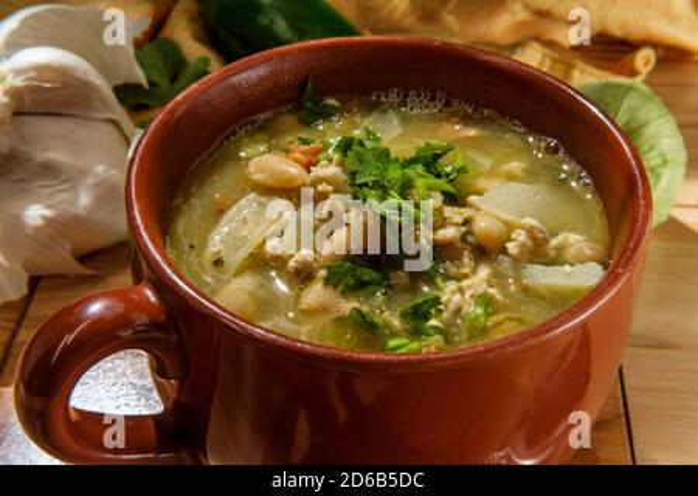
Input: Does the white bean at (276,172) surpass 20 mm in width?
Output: no
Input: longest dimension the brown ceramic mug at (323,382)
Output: roughly 134 mm
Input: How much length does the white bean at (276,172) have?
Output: roughly 15 mm
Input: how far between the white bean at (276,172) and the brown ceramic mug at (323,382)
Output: roughly 79 mm
